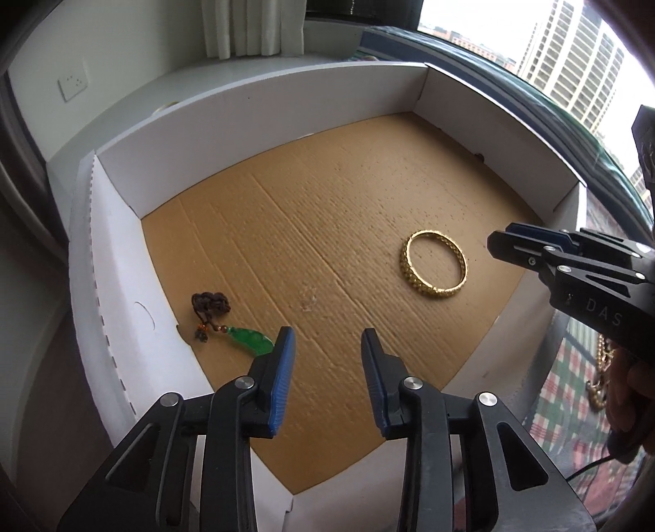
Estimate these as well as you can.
Of pixel [409, 129] and pixel [493, 385], which lies nearer to the camera? Answer in a sentence.
Answer: Pixel [493, 385] is closer.
Tell me the distance between the camera and pixel [147, 120]. (in metres) Tell me briefly.
Answer: 0.148 m, roughly.
camera to the white-walled cardboard box at [262, 94] distance pls
(in metres) Answer in a sentence. Don't guess: give 'none' if it isn't shown.
Answer: The depth is 0.196 m.
Of pixel [488, 163] and the limp-corded green pendant, which lies nearer to the camera? Answer in a sentence. Don't guess: give 'none' if it isn't shown.
Answer: The limp-corded green pendant is closer to the camera.
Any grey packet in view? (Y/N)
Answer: N
